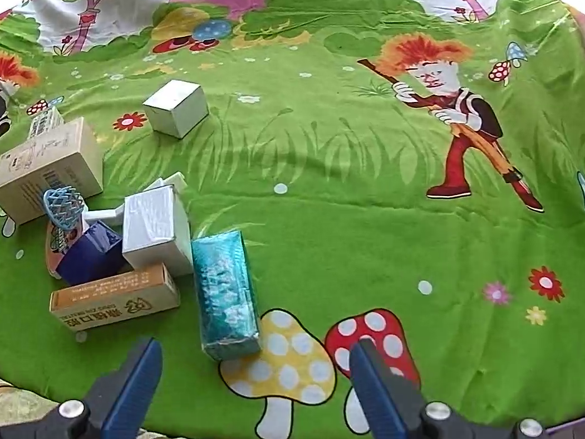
The teal box: how wide? (in m) Answer: 0.031m
Could you estimate how far the teal box is from the camera? (in m) Answer: 0.175m
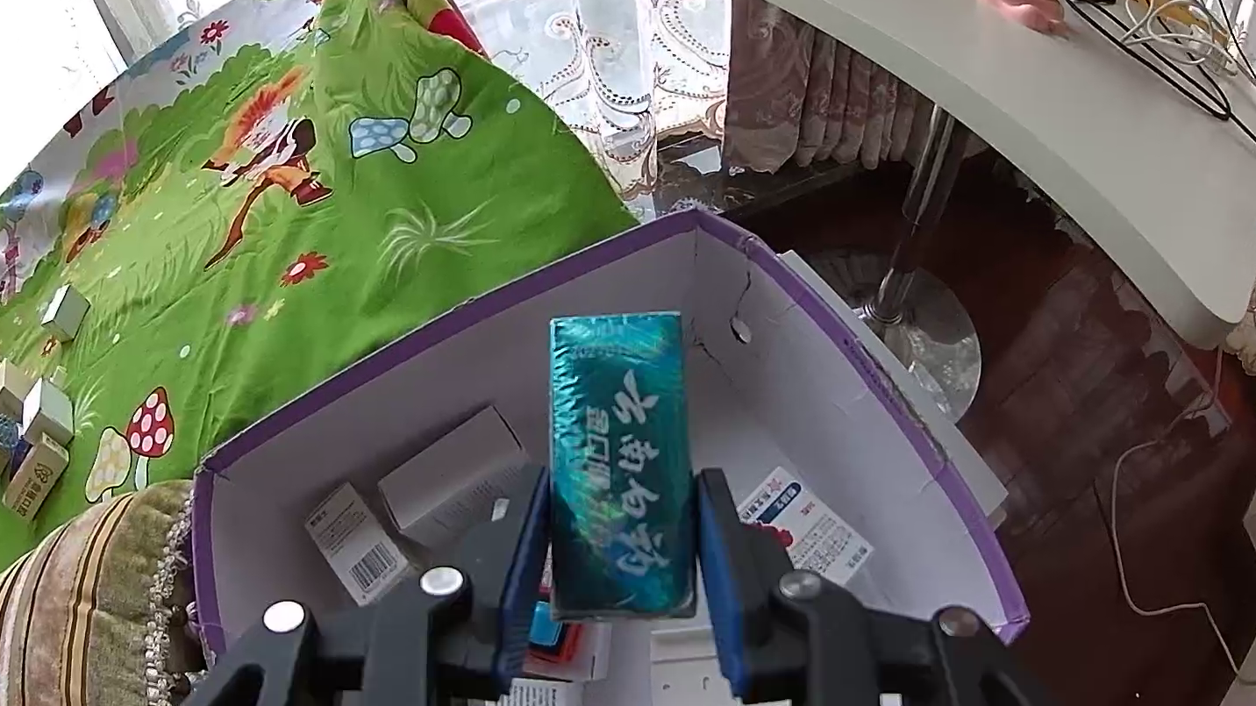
The shiny teal packet: how wide? (in m) Answer: 0.030m
Could you estimate how far the shiny teal packet is from the camera? (in m) Answer: 0.110m
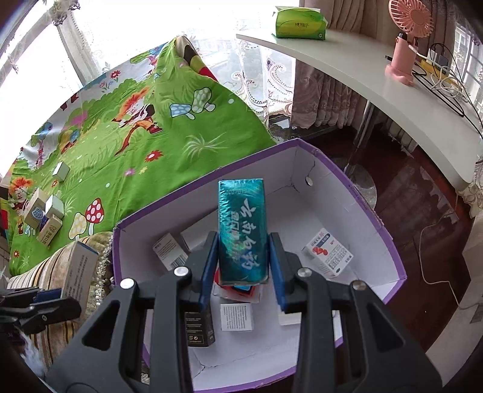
Could you estimate how far the shiny teal packet is from the camera? (in m) Answer: 0.107m
